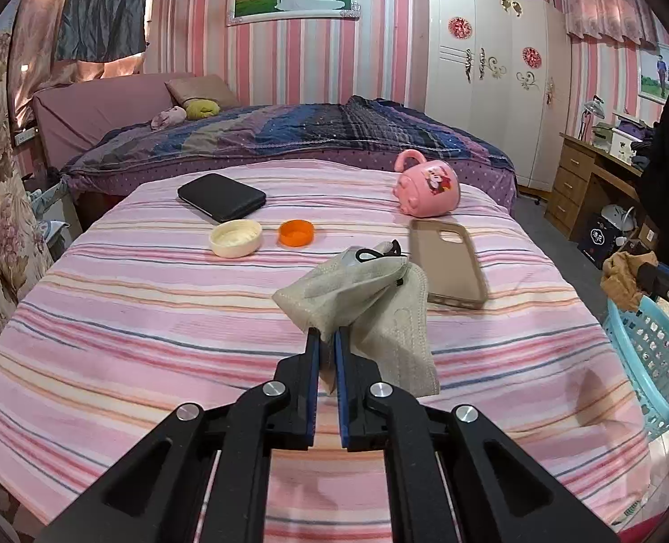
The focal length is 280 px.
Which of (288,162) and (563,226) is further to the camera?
(563,226)

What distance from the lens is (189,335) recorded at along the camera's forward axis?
191 mm

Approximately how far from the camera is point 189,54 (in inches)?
77.44

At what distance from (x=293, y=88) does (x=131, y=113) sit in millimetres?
1592

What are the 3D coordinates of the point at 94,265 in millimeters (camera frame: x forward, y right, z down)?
(250, -298, -6)

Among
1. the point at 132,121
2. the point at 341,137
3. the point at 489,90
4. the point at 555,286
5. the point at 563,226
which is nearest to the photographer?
the point at 555,286

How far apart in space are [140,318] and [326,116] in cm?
121.0

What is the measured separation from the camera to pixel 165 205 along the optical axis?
0.369m

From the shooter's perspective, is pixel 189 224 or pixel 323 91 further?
pixel 323 91

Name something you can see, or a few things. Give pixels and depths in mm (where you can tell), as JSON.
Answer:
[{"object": "tan phone case", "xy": [450, 261], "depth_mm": 279}, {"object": "orange cap", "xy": [296, 232], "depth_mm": 319}, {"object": "pink striped bed", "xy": [148, 333], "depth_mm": 186}, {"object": "cream lid", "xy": [236, 237]}, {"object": "black wallet", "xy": [222, 197], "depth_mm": 365}, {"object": "crumpled beige face mask", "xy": [363, 297], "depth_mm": 129}]

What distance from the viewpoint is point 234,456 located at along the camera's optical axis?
0.048 metres

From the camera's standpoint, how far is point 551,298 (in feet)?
0.764

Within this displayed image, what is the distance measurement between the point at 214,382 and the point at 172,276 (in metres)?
0.138

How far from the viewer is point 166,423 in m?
0.054

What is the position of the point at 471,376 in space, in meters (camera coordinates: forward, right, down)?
(0.172, 0.099, 0.076)

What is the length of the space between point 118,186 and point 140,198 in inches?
31.06

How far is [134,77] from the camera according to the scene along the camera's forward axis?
1288mm

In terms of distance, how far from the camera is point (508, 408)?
0.147 meters
